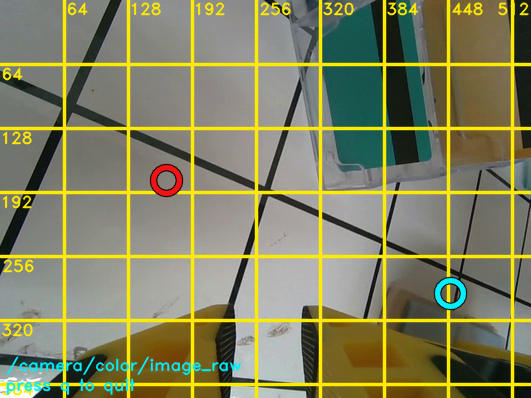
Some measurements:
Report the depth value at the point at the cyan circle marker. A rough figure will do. About 0.27 m
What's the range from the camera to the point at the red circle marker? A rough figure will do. About 0.15 m
